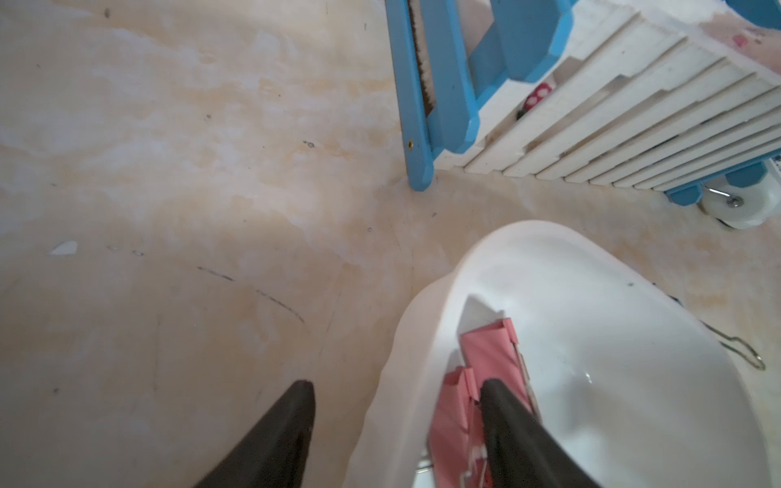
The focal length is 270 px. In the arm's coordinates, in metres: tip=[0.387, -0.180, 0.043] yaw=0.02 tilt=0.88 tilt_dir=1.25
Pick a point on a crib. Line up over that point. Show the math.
Crib: pixel (660, 110)
Going straight down, the gripper lands at: (366, 385)
Gap right in the picture ~ 0.131 m
Gap up in the picture ~ 0.123 m
Picture right, in the arm's axes = (cos(yaw), sin(yaw)) = (cos(0.02), sin(0.02)) = (1.000, 0.020)
Picture up, in the arm's axes = (-sin(yaw), cos(yaw)) = (-0.020, 1.000)
Move = gap right * picture right + gap up * picture up = 0.131 * (1.000, 0.020) + 0.123 * (-0.020, 1.000) = (0.129, 0.126) m
New position = tip + move = (0.387, -0.180) + (0.129, 0.126) = (0.516, -0.054) m
Length of the move = sqrt(0.129**2 + 0.126**2) = 0.180 m
Lined up before moving (within 0.02 m)? 0.180 >= 0.02, so no
